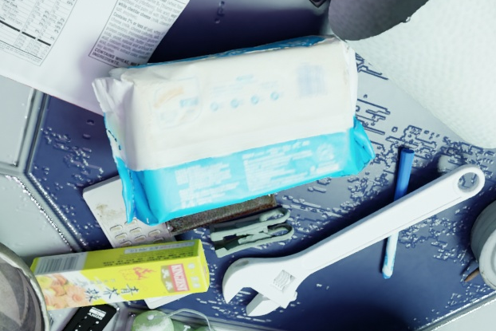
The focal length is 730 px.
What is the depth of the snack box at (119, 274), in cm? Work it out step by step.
Edge pixels: (38, 283), (207, 263)
Actual size ≈ 14.9 cm
Size in pixels = √((207 - 38)² + (283 - 263)²) = 170 px
Depth = focal length × actual size / size in pixels = 730 × 14.9 / 170 = 64.0 cm
